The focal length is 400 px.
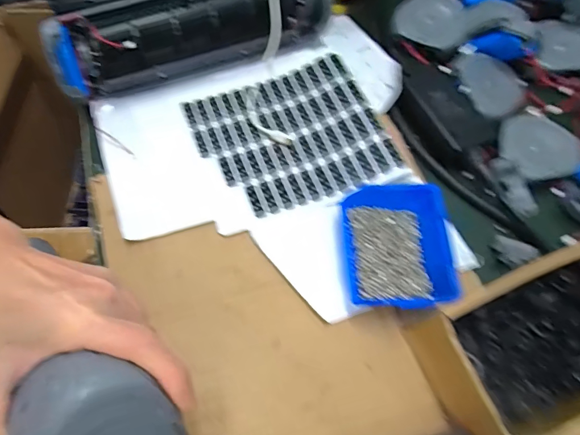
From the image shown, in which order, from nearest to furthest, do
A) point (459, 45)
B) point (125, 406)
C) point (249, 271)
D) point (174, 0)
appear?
1. point (125, 406)
2. point (249, 271)
3. point (174, 0)
4. point (459, 45)

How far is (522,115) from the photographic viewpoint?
0.469 m

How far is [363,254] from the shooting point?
1.251 feet

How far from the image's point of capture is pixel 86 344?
18.4 cm

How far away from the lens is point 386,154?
1.388ft

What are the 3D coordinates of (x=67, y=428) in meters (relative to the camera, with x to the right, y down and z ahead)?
(-0.101, 0.096, 0.161)

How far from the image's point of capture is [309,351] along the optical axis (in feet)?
1.107

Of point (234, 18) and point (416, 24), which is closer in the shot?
point (234, 18)

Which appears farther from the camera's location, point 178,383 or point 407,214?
point 407,214

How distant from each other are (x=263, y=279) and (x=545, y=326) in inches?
9.19

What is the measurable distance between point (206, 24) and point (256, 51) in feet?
0.208

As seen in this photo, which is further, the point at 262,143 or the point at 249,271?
the point at 262,143

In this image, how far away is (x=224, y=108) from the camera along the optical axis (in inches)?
17.59

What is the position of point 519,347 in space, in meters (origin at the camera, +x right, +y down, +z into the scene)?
(0.183, 0.108, 0.349)

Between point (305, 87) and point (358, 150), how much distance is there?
0.100m

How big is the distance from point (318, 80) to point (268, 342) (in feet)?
0.966

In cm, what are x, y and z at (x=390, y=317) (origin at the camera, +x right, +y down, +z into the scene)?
(8.5, 8.9, 35.9)

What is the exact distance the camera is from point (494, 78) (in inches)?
19.05

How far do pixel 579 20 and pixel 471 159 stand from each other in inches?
10.04

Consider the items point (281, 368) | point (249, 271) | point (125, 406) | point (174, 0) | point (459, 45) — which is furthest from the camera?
point (459, 45)

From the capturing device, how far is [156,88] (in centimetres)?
44.6

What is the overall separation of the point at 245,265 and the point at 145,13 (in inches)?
11.27

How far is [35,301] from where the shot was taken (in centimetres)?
18.8
